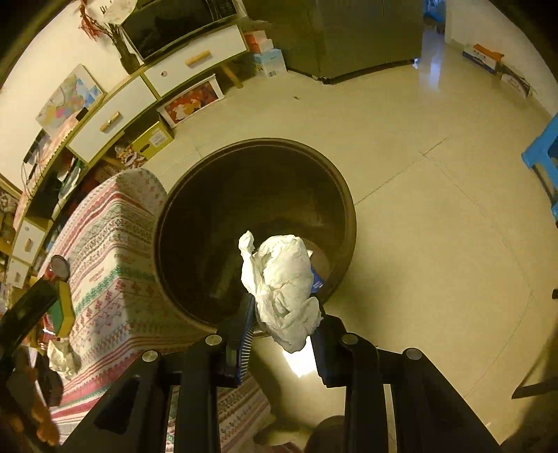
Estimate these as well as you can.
In terms of distance from the viewer, the bin at x=255, y=146 is, compared with the crumpled white paper wad, farther.
The bin at x=255, y=146 is the target; the vertical direction the crumpled white paper wad needs to travel in the image is up.
